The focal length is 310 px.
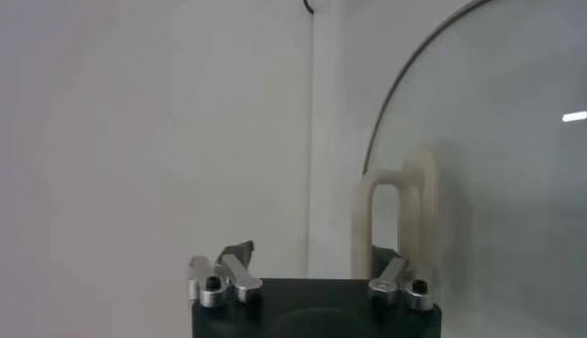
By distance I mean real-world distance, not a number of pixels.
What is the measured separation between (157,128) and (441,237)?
484mm

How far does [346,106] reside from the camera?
406 mm

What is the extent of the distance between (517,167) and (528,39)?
0.218ft

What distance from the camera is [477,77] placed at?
0.19 meters

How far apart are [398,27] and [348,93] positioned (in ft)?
0.40

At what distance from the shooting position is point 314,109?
54.7 cm

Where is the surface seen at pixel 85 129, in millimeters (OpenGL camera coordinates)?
(-350, 66, -526)

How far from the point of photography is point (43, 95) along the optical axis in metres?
0.52

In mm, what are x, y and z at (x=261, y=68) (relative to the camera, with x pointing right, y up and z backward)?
(-58, 183, -574)

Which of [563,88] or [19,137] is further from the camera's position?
[19,137]

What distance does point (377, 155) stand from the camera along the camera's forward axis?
0.32 metres

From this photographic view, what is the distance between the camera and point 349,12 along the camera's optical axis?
40.2 cm

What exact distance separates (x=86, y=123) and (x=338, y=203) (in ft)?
1.44

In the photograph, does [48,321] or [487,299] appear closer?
[487,299]

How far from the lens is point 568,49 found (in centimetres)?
14.3

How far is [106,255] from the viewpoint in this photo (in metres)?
0.53

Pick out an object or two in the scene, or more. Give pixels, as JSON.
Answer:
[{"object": "handle", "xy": [403, 219]}]

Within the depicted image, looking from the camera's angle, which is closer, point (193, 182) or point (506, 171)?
point (506, 171)
